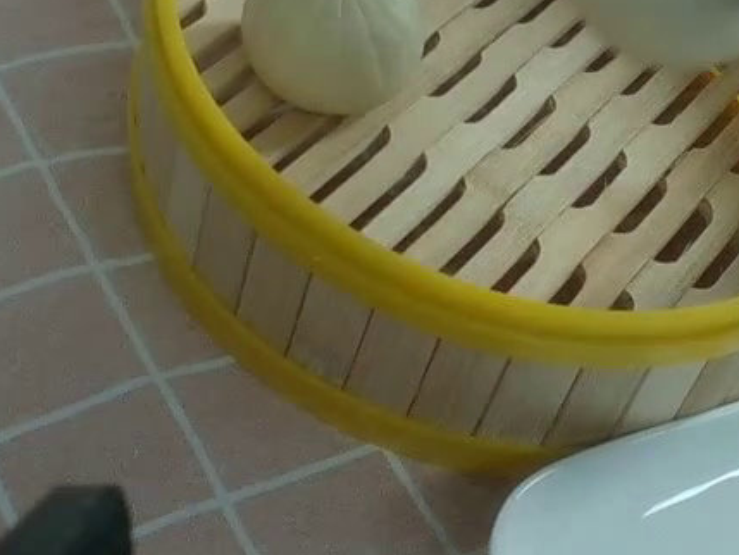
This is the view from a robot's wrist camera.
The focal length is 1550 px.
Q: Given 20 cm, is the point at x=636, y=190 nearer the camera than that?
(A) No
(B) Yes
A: (A) No
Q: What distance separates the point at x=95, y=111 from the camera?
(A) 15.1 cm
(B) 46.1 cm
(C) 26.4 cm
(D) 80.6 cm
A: (B) 46.1 cm
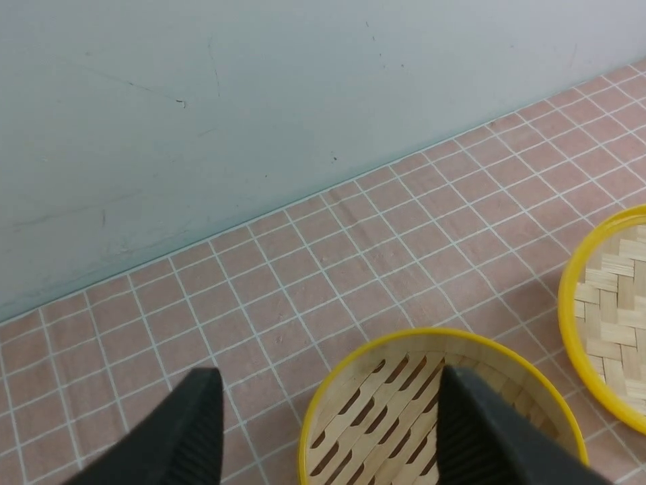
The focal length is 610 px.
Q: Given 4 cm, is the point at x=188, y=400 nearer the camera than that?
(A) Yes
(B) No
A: (B) No
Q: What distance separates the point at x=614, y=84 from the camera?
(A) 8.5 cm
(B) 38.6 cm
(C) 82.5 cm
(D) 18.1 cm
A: (C) 82.5 cm
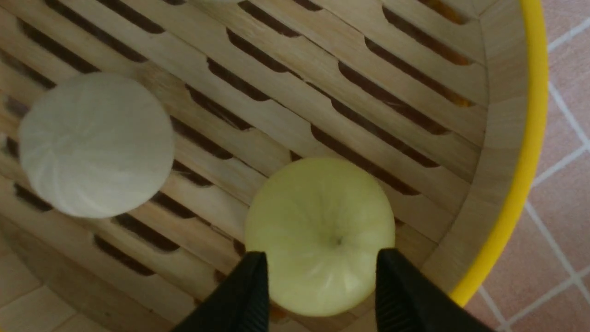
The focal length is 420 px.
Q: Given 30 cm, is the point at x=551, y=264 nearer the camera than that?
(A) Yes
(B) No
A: (A) Yes
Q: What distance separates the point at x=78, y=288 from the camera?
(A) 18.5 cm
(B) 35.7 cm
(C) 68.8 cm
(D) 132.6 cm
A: (A) 18.5 cm
